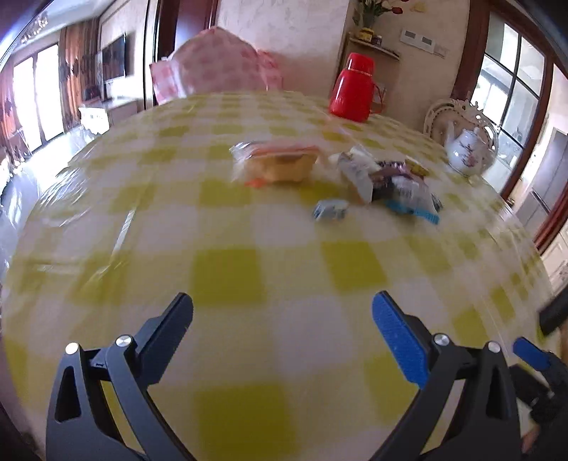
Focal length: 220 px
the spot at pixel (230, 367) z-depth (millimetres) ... 115
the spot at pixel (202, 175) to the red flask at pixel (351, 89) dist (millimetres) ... 566
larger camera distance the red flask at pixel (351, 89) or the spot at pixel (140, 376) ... red flask at pixel (351, 89)
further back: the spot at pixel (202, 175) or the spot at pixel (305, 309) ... spot at pixel (202, 175)
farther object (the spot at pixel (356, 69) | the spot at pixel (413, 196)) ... spot at pixel (356, 69)
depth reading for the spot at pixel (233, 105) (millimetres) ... 545
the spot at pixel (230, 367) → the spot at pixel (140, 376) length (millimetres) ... 72
